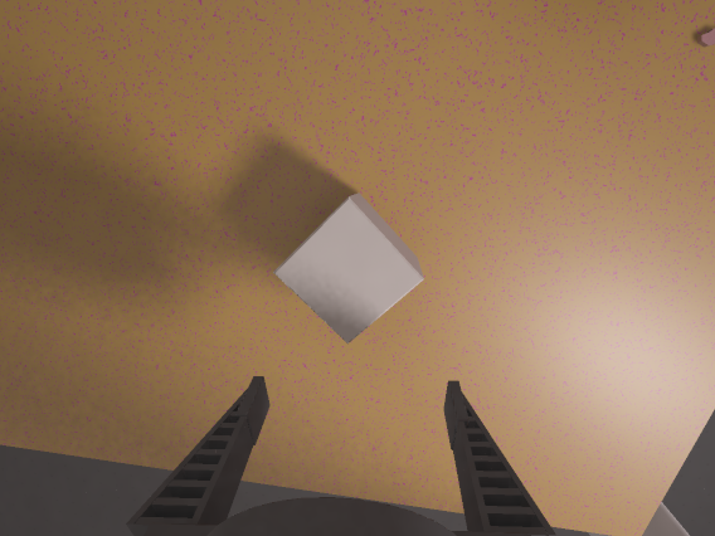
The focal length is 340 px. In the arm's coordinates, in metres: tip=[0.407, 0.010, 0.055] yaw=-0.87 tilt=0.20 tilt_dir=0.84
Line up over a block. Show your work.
Block: at (351, 268)
Where the gripper would land: (366, 333)
Gap right in the image: about -0.002 m
Gap up in the image: about 0.052 m
Image right, in the arm's axes = (cos(yaw), sin(yaw)) = (cos(-0.87), sin(-0.87)) = (0.645, -0.764)
Image up, in the arm's axes = (-sin(yaw), cos(yaw)) = (0.764, 0.645)
Move = gap right * image right + gap up * image up = -0.002 * (0.645, -0.764) + 0.052 * (0.764, 0.645) = (0.038, 0.035) m
New position = tip + move = (0.407, 0.010) + (0.038, 0.035) = (0.445, 0.045) m
Distance to move = sqrt(0.038^2 + 0.035^2) = 0.052 m
Already lined up (within 0.02 m)? 0.052 >= 0.02, so no
